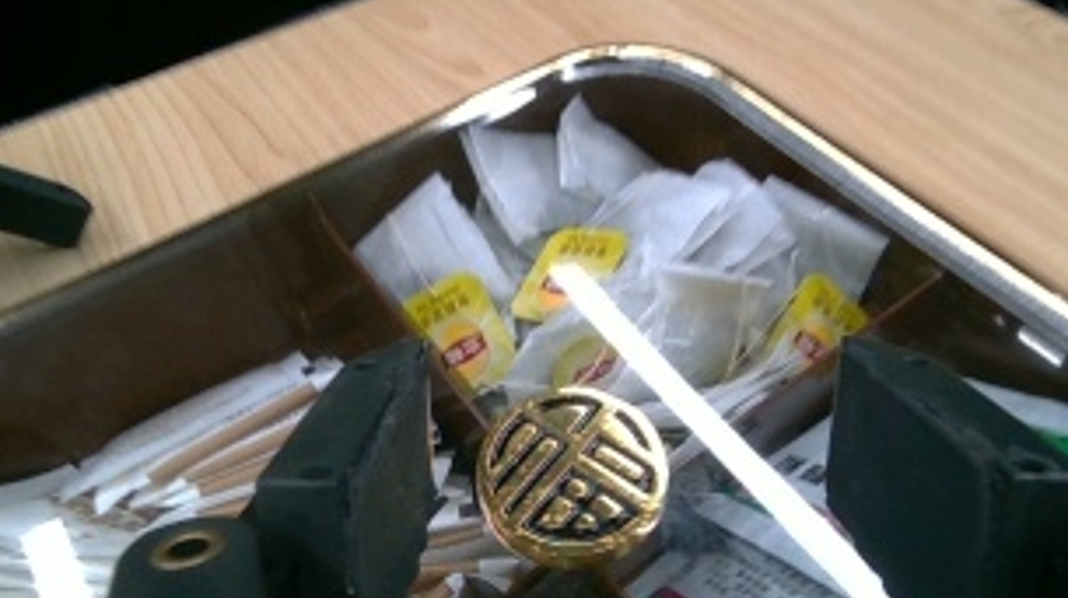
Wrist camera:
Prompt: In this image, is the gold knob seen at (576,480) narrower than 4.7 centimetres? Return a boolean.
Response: True

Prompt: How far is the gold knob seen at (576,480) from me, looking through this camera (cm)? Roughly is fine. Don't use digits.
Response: Thirteen centimetres.

